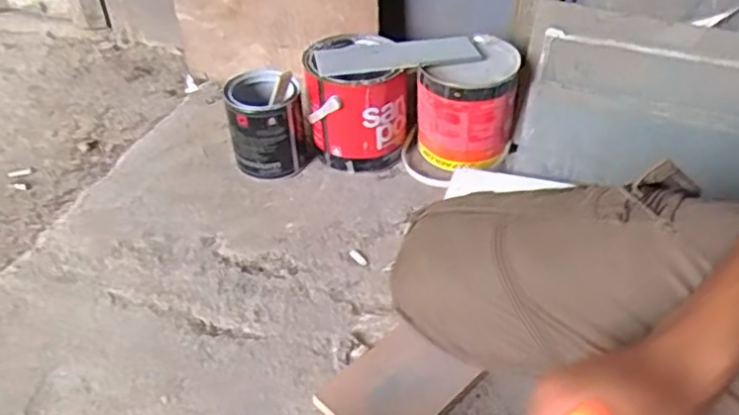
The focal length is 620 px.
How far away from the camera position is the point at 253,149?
3.061ft

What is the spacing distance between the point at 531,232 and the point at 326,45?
61.0 cm

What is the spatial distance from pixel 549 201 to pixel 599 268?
0.076 m

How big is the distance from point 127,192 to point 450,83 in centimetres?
48.5

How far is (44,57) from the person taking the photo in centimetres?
130.0

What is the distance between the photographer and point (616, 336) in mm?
413

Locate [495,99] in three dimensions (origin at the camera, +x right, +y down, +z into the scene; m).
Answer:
(0.183, -0.156, 0.894)

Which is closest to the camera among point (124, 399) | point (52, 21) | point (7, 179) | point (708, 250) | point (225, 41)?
point (708, 250)

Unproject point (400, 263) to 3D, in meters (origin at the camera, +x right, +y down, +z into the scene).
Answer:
(0.026, 0.045, 0.495)

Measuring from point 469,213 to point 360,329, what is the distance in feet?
0.996

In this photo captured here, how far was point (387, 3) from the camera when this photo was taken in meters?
1.103

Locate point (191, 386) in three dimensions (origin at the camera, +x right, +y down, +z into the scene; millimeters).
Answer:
(-189, 194, 690)

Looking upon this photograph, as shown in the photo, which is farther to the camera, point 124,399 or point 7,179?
point 7,179

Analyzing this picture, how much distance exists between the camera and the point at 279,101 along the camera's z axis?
896mm

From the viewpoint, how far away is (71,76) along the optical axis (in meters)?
1.252

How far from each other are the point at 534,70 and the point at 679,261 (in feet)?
1.961

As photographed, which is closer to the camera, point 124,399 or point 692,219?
point 692,219

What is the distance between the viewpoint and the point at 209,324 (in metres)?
0.758

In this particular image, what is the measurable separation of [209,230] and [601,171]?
0.569 m

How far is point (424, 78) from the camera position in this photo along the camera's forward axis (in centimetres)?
91.2

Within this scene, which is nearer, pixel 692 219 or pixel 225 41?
pixel 692 219

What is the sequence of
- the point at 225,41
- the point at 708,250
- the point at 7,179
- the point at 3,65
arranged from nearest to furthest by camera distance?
the point at 708,250, the point at 7,179, the point at 225,41, the point at 3,65

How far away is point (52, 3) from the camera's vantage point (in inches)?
54.60
